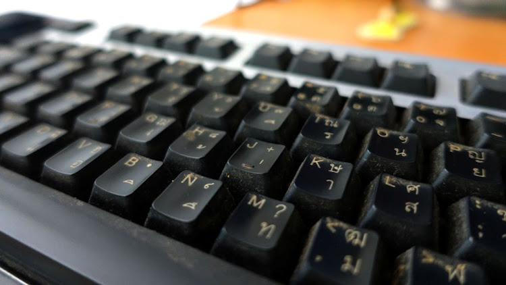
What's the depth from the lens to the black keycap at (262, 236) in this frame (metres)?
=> 0.093 m.
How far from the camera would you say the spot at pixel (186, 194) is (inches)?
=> 4.1 in.
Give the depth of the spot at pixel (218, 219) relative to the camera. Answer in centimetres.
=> 10.1 cm.
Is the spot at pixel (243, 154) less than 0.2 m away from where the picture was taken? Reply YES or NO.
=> YES.
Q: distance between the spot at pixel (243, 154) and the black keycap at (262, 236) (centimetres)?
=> 2.9 cm.
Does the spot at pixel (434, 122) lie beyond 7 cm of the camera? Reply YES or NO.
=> YES.
